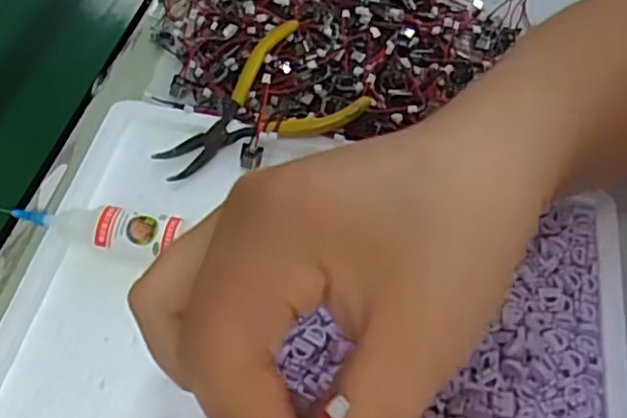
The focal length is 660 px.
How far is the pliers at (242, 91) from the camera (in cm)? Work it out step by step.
Edge pixels: (152, 158), (297, 20)
Physical size across the line of sight ~ 11.2 cm
Size in the image = sqrt((297 - 152)**2 + (158 - 20)**2) = 200 px
Depth = focal length * physical size / size in the image = 660 * 11.2 / 200 = 37.0 cm
